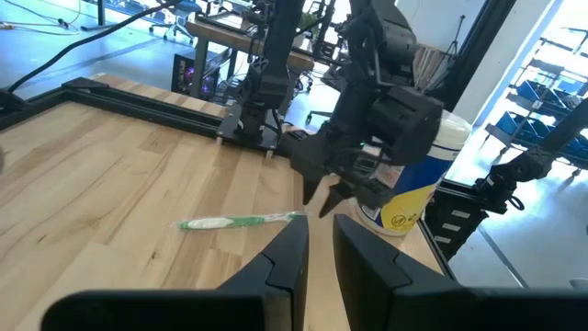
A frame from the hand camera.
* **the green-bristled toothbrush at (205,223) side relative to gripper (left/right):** left
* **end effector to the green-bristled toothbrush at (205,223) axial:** 263 millimetres
